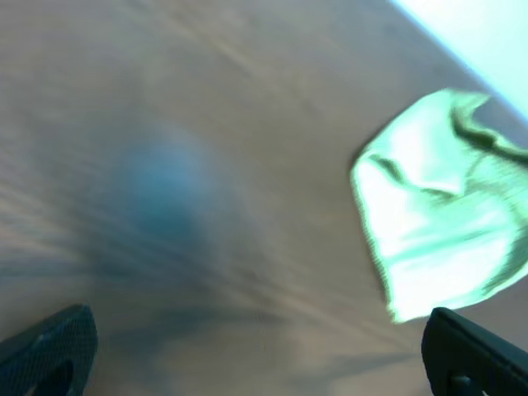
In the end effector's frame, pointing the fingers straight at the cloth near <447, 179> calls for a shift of 21.0 centimeters right and 8.1 centimeters down.
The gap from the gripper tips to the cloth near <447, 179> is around 36.7 centimeters.
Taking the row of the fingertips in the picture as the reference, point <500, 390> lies below it.
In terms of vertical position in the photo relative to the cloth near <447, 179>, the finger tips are further down.
